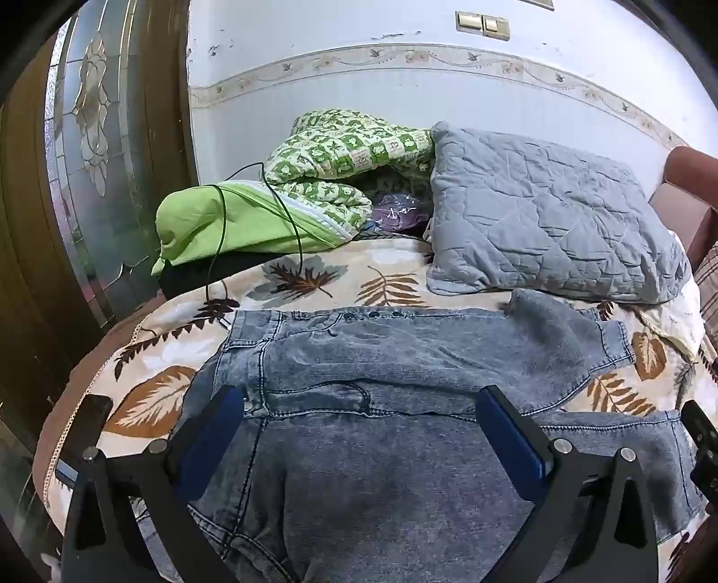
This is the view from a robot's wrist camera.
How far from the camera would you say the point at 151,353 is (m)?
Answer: 0.304 m
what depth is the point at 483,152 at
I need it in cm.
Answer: 45.0 cm
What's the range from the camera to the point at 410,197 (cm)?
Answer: 62.1 cm
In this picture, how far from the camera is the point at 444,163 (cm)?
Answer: 48.1 cm
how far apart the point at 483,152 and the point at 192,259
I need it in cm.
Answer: 60.2 cm
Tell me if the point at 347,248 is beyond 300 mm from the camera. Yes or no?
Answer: yes
